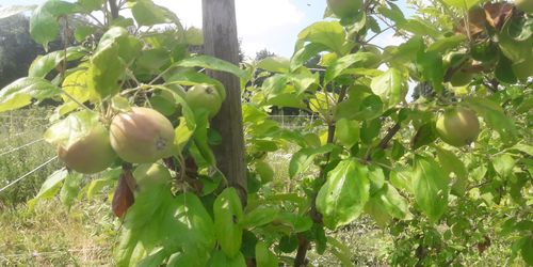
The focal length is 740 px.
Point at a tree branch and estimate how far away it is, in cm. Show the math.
Pixel: (385, 140)
Endpoints: (366, 159), (400, 125)
Span in the image = sqrt((400 - 366)^2 + (159 - 125)^2) = 48 px
True span ≈ 6.1 cm
Distance = focal length * true span / span in the image = 740 * 6.1 / 48 = 94.0 cm
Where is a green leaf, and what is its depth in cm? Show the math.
Pixel: (212, 65)
Endpoints: (177, 62), (247, 73)
Span in the image = sqrt((247 - 177)^2 + (73 - 62)^2) = 71 px
True span ≈ 7.3 cm
Distance = focal length * true span / span in the image = 740 * 7.3 / 71 = 76.1 cm
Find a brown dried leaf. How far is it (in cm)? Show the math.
Pixel: (123, 193)
Endpoints: (118, 216), (128, 170)
Span in the image = sqrt((128 - 118)^2 + (216 - 170)^2) = 47 px
True span ≈ 5.2 cm
Distance = focal length * true span / span in the image = 740 * 5.2 / 47 = 81.9 cm
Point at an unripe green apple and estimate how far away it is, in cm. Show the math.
Pixel: (142, 136)
Endpoints: (110, 131), (173, 140)
Span in the image = sqrt((173 - 110)^2 + (140 - 131)^2) = 64 px
True span ≈ 6.1 cm
Distance = focal length * true span / span in the image = 740 * 6.1 / 64 = 70.5 cm
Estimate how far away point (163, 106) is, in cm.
78.3
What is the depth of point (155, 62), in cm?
83.6
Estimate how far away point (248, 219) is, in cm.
82.8
